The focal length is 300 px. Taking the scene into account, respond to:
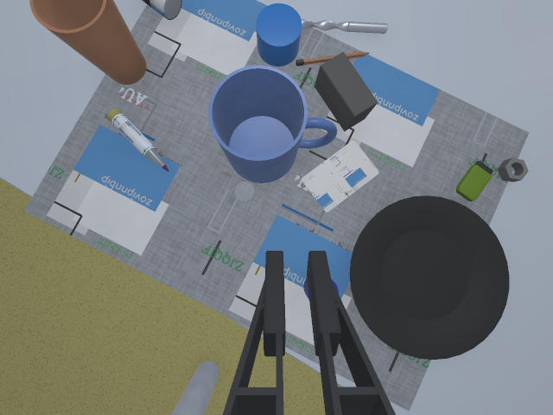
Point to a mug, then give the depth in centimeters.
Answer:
(263, 122), 37.7 centimeters

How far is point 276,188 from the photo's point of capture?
0.373 meters

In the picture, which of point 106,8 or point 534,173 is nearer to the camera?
point 106,8

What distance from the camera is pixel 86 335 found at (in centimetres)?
118.5

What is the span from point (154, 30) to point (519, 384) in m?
0.634

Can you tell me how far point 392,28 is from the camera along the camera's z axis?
0.396 metres

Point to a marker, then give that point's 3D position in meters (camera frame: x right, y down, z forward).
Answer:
[135,137], at (-0.170, -0.085, 0.358)

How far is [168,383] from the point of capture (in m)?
1.173

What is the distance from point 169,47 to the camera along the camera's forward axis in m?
0.388

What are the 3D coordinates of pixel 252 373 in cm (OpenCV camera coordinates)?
(-9.5, 66.2, 118.2)

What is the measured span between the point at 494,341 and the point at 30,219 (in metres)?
1.548

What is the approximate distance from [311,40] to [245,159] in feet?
0.763

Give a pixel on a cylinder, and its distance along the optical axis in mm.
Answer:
[278,34], 348 mm

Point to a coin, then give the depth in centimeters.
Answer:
[244,191], 37.0 centimeters

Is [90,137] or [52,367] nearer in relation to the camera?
[90,137]

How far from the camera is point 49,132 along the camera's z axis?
375mm

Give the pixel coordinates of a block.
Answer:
(344, 92)

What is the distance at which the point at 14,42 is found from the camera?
15.17 inches

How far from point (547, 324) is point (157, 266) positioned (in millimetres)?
481

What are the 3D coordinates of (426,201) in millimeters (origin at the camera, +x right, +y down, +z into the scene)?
(182, -7, 360)

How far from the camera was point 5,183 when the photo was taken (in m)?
1.237

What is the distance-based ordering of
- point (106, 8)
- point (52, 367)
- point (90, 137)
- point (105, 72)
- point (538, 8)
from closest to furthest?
point (106, 8), point (105, 72), point (90, 137), point (538, 8), point (52, 367)

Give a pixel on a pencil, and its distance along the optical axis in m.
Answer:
[326, 58], 0.383 m
